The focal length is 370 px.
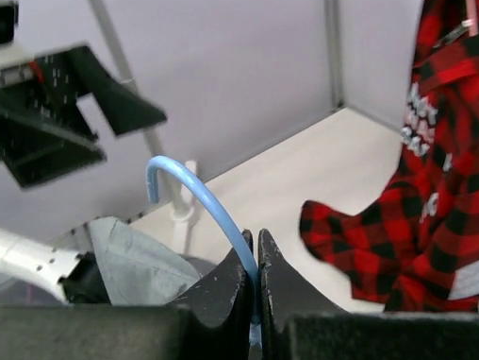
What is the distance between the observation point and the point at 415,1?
28.22 inches

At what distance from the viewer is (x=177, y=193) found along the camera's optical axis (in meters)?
0.78

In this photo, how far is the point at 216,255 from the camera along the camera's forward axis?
730 millimetres

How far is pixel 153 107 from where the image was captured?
0.37 meters

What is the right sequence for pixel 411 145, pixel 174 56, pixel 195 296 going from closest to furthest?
pixel 195 296, pixel 411 145, pixel 174 56

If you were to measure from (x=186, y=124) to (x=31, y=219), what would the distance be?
0.40m

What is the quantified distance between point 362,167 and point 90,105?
0.60 m

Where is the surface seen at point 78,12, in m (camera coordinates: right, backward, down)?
(-0.284, -0.674, -0.298)

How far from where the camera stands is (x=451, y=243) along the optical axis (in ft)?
1.43

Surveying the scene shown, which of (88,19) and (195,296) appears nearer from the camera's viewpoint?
(195,296)

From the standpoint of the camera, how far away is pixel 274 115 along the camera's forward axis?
101.3 centimetres

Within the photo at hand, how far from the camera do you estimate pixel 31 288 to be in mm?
777

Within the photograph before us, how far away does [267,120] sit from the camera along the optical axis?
3.313 feet

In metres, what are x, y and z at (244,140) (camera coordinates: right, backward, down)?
(0.015, -1.004, -0.106)

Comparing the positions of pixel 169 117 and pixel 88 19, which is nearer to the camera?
pixel 88 19

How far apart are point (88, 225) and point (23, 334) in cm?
92.7

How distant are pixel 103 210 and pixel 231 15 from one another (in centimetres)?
53.8
